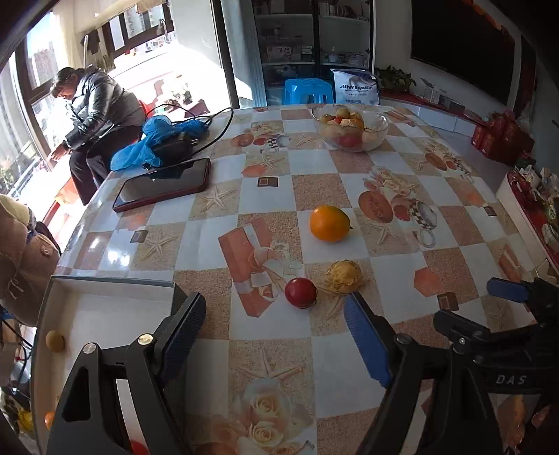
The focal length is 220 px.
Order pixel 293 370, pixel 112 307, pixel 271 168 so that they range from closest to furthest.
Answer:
pixel 293 370 < pixel 112 307 < pixel 271 168

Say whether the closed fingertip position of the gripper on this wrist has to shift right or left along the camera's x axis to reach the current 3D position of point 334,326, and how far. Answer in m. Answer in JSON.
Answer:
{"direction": "right", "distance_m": 0.047}

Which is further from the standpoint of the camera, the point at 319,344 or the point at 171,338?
the point at 319,344

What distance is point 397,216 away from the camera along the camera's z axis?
215 millimetres

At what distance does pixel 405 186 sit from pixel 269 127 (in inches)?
10.19

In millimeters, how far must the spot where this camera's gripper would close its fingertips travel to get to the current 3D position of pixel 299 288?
31

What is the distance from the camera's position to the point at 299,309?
16.4cm

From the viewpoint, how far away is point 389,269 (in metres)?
0.18

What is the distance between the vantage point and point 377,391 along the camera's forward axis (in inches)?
4.57

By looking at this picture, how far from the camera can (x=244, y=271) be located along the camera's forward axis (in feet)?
0.62

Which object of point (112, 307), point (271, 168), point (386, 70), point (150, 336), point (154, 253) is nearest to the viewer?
point (150, 336)

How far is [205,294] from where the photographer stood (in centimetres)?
17.9

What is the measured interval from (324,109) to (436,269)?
0.987ft

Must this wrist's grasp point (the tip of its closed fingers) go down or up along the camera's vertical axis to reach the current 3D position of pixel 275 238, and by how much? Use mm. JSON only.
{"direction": "up", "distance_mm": 35}

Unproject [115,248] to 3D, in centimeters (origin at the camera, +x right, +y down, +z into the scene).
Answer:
(-20.3, 1.2, 22.0)

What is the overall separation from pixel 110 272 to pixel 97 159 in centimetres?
104.8

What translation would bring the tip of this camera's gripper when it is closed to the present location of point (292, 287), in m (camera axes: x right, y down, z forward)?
(0.014, 0.001, 0.027)

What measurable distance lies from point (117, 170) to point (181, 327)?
40.3cm

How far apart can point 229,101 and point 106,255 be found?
136.1cm

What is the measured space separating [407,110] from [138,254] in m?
0.68

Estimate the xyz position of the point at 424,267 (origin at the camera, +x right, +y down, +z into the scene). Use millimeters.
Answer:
(148, 28, 174)

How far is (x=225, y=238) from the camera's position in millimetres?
214

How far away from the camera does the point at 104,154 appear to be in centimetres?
80.0

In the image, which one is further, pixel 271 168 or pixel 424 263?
pixel 271 168

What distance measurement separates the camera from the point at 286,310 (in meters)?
0.16

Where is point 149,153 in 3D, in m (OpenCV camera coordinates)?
(-0.205, -0.140, 0.289)
